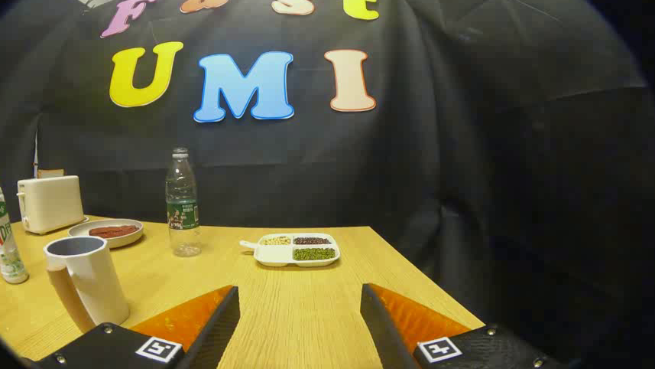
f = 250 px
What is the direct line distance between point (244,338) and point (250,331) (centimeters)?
1.4 cm.

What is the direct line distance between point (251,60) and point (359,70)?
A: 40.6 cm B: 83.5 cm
A

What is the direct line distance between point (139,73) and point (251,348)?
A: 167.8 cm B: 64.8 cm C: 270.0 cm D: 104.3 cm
D

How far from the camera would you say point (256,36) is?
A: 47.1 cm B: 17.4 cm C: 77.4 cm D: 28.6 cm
C

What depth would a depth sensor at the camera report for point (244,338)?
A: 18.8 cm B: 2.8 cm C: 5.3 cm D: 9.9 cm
A

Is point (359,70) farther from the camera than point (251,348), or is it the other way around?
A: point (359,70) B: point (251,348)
A

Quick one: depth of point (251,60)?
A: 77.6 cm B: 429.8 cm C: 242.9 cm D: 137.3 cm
A

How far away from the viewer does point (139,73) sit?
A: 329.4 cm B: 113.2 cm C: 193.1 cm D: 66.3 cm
D

